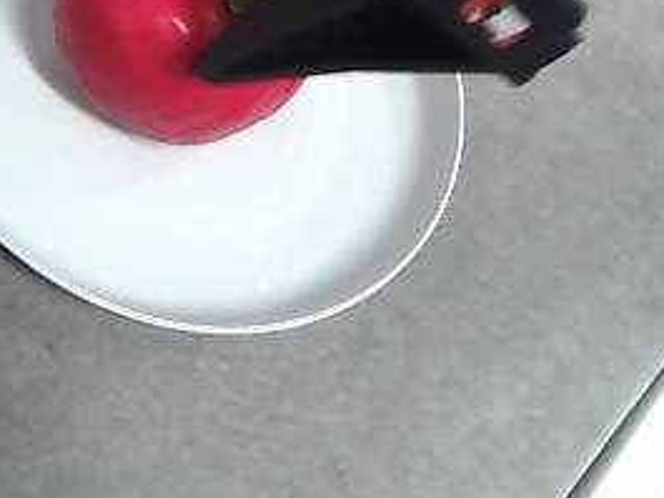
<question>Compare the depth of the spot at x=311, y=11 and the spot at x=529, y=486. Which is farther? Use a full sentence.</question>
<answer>Measured from the camera, the farther of the spot at x=311, y=11 and the spot at x=529, y=486 is the spot at x=529, y=486.</answer>
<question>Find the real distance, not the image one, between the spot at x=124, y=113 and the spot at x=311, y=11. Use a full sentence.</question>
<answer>The straight-line distance between the spot at x=124, y=113 and the spot at x=311, y=11 is 8.6 cm.</answer>
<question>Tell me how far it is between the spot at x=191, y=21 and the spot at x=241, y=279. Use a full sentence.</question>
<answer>The Euclidean distance from the spot at x=191, y=21 to the spot at x=241, y=279 measures 8.2 cm.</answer>
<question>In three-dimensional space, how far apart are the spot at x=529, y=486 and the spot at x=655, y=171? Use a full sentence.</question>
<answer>Going straight from the spot at x=529, y=486 to the spot at x=655, y=171 covers 14.2 cm.</answer>
